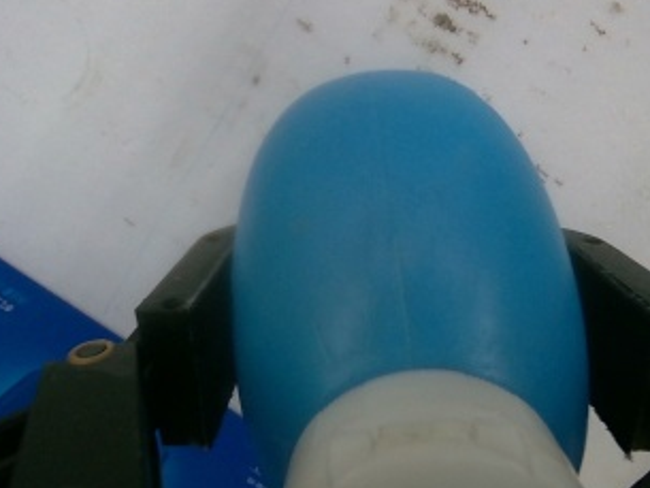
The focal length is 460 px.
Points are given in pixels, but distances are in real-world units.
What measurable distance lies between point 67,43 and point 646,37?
0.26m

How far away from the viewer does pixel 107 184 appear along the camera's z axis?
230 mm

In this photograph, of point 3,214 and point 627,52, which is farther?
point 3,214

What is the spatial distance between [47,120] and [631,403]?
251 millimetres

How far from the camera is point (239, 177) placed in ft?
0.73

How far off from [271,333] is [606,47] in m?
0.20

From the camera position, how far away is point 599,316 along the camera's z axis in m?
0.08

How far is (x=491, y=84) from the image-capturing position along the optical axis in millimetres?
201

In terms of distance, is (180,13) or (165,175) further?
(165,175)

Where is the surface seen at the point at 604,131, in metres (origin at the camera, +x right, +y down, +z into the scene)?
(0.127, -0.051, 0.202)

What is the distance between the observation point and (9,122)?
0.23 metres

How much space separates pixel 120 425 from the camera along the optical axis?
0.187 ft

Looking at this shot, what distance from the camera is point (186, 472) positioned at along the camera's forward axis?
21.0cm

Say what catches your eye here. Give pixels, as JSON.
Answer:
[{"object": "white cap", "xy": [433, 437]}]

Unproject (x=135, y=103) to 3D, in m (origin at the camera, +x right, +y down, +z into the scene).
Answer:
(-0.087, -0.065, 0.218)

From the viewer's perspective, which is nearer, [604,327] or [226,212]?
[604,327]

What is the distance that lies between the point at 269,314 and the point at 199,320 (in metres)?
0.01

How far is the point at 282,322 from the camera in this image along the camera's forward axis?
2.78 inches
